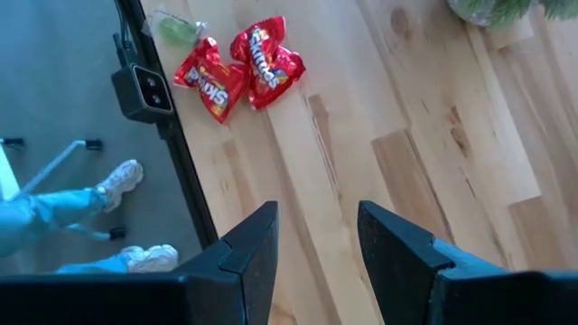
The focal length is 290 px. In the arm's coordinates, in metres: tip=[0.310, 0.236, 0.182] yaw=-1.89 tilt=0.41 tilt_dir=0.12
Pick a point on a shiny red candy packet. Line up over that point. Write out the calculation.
Shiny red candy packet: at (218, 79)
Going straight down, the gripper lands at: (339, 182)
Gap right in the picture ≈ -0.119 m
Gap up in the picture ≈ 0.102 m
Picture right, in the arm's axes = (cos(yaw), sin(yaw)) = (cos(-1.89), sin(-1.89)) = (-0.314, -0.949)
Picture up, in the arm's axes = (-sin(yaw), cos(yaw)) = (0.949, -0.314)
Move = gap right · picture right + gap up · picture up = -0.119 · (-0.314, -0.949) + 0.102 · (0.949, -0.314) = (0.134, 0.081) m
New position = tip + move = (0.310, 0.236) + (0.134, 0.081) = (0.444, 0.317) m
Distance to move = √(0.134² + 0.081²) = 0.157 m
Lined up before the move (within 0.02 m)? 0.157 ≥ 0.02, so no
